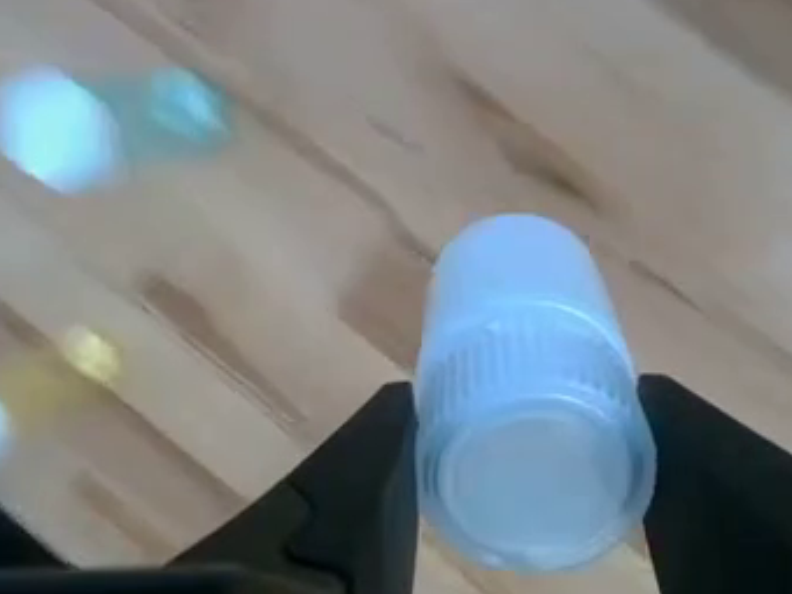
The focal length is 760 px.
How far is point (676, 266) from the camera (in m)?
0.212
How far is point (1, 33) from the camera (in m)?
0.253
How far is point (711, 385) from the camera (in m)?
0.220
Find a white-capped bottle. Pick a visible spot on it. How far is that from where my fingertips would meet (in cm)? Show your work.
Where the fingertips would meet: at (531, 413), depth ≈ 10.9 cm
White-capped bottle: at (527, 404), depth ≈ 9.1 cm
Ahead = object depth - fingertip depth = 9.1 - 10.9 = -1.8 cm
Right of the fingertips ≈ -0.2 cm
Down from the fingertips ≈ -0.4 cm
Distance = sqrt(ahead^2 + right^2 + down^2) = sqrt((-1.8)^2 + (-0.2)^2 + (-0.4)^2) = 1.9 cm
